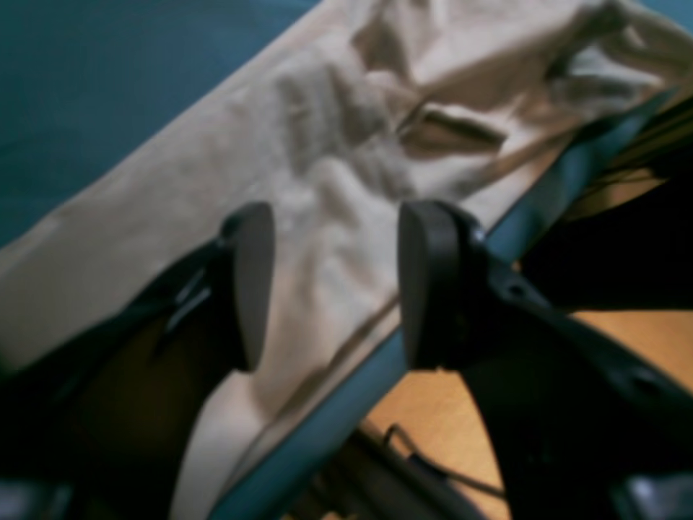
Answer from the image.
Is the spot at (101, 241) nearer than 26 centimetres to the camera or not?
yes
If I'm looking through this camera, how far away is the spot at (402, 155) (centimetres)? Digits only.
22.0
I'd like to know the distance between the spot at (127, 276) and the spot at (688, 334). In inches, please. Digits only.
62.7
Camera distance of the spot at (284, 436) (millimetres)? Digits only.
197
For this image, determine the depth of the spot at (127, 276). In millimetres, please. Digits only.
192
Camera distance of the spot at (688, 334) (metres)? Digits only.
1.223
